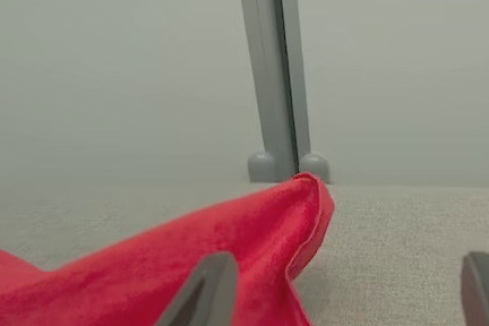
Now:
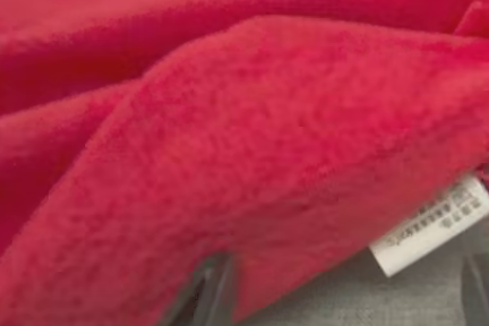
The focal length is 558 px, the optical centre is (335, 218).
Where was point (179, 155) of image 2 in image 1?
out of view
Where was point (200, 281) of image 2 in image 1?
on the gripper
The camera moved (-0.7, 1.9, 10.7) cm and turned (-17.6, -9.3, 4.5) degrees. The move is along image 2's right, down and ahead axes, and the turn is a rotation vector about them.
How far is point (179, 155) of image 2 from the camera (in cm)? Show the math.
Same point in image 1: out of view, so can't triangulate
Depth by eye ~ 10.0 cm
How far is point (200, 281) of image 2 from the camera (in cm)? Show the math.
Same point in image 1: it moves with the camera, so can't triangulate
Depth by eye ~ 9.6 cm
